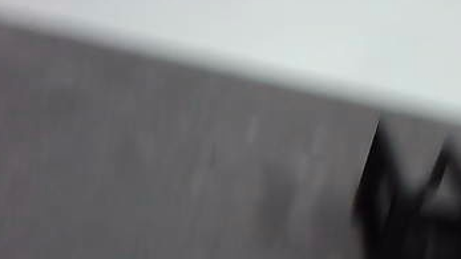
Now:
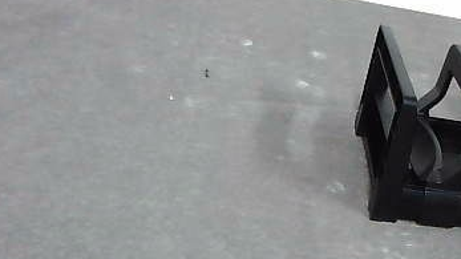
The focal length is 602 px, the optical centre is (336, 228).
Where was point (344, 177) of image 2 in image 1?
[341, 256]
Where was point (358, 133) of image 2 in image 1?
[355, 216]
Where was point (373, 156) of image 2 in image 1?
[369, 238]
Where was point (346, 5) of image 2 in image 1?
[345, 98]
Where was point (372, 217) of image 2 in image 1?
out of view
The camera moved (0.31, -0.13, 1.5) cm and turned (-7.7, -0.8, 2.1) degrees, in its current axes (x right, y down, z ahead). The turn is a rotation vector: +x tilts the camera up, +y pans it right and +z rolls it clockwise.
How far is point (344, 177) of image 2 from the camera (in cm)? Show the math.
Same point in image 1: (341, 256)
Lens distortion: small
With the camera's turn undone = (341, 256) rotated by (7.7, 0.8, -2.1) degrees = (349, 175)
Disparity in x = 349 - 344 = 5 px, too small to triangulate
Depth by eye ≈ 39.0 cm
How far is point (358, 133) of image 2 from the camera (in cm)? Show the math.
Same point in image 1: (355, 216)
Lens distortion: small
With the camera's turn undone = (355, 216) rotated by (7.7, 0.8, -2.1) degrees = (362, 133)
Disparity in x = 362 - 358 = 4 px, too small to triangulate
Depth by eye ≈ 43.8 cm
